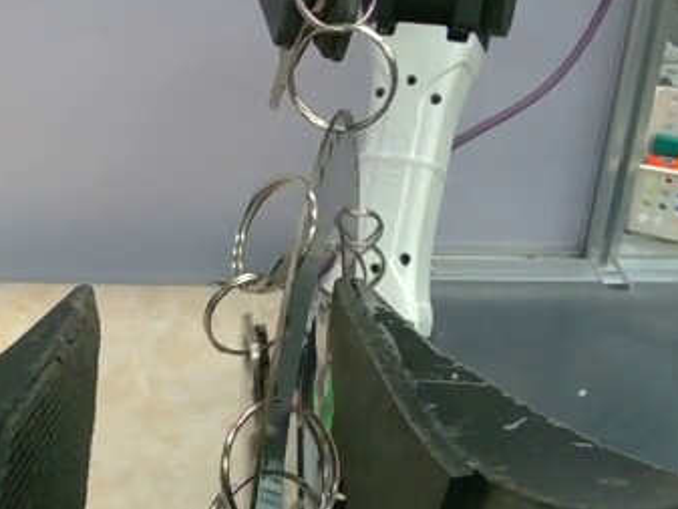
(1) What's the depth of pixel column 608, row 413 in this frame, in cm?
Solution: 72 cm
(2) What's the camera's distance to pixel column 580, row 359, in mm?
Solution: 777 mm
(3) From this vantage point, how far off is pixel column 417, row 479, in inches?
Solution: 3 in
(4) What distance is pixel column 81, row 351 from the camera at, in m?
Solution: 0.13 m
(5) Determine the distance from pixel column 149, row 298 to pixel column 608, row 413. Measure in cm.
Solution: 41 cm
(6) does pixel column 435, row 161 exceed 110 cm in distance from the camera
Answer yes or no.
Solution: no
